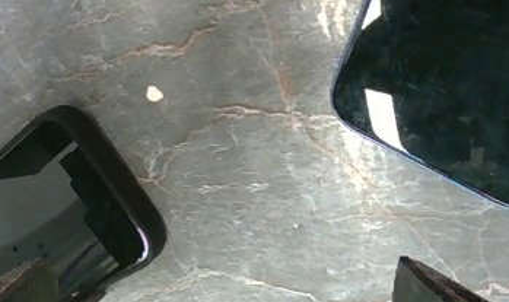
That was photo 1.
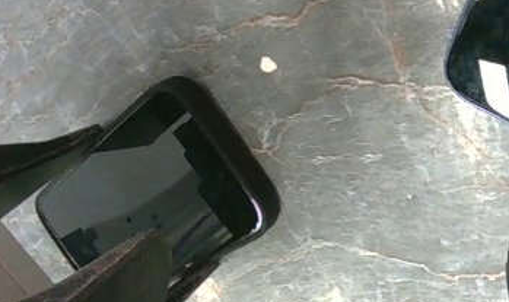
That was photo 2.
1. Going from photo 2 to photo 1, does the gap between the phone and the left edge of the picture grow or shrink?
shrink
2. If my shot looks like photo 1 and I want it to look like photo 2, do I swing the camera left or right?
left
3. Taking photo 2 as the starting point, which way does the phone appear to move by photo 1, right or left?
left
